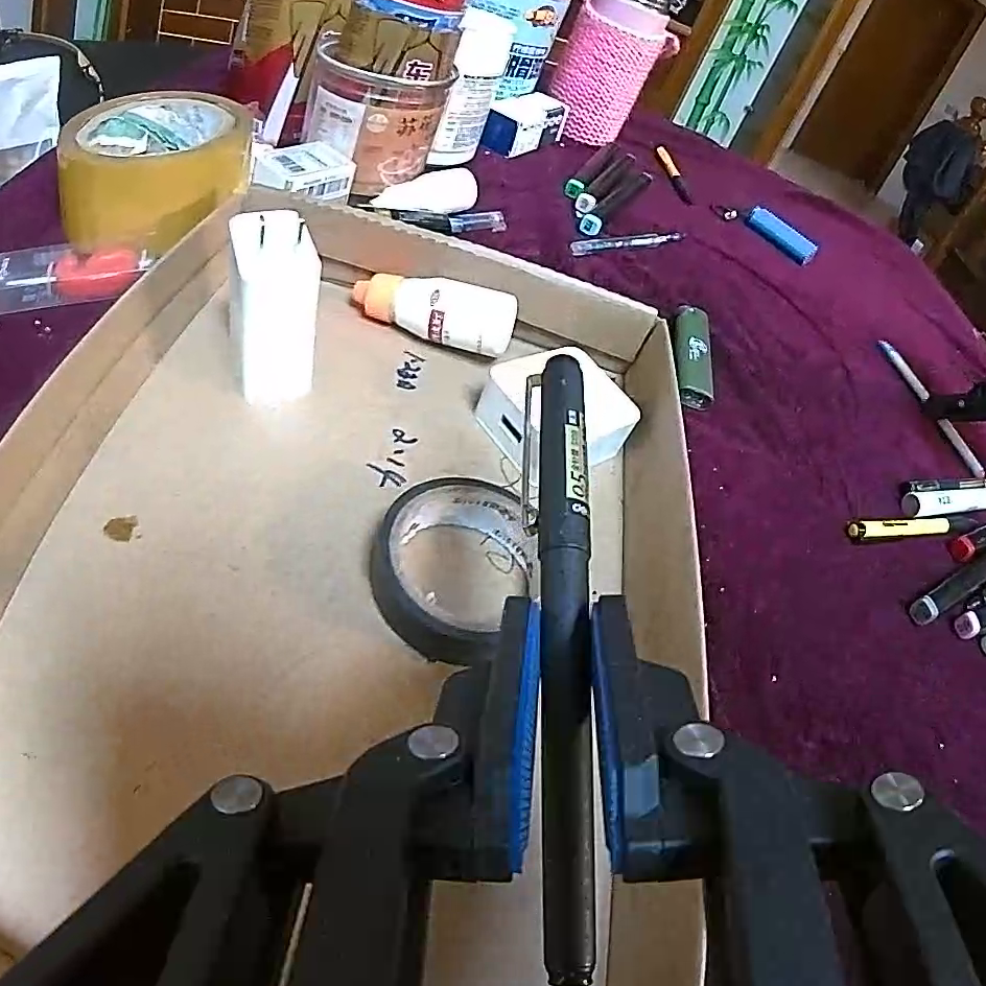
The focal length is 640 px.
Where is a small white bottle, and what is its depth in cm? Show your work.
Pixel: (454, 313)
Edge pixels: (426, 340), (442, 277)
Apparent span = sqrt((442 - 426)^2 + (340 - 277)^2) = 65 px
Physical span: about 2.7 cm
Distance = focal length * physical span / apparent span = 640 * 2.7 / 65 = 26.6 cm
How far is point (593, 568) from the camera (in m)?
0.224
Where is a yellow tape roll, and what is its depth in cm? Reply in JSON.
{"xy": [155, 163], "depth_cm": 22.4}
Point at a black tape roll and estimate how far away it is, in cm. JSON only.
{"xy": [454, 567], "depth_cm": 20.3}
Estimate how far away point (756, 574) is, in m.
0.260
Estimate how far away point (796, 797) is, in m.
0.066
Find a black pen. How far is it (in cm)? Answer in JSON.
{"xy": [564, 536], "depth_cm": 13.2}
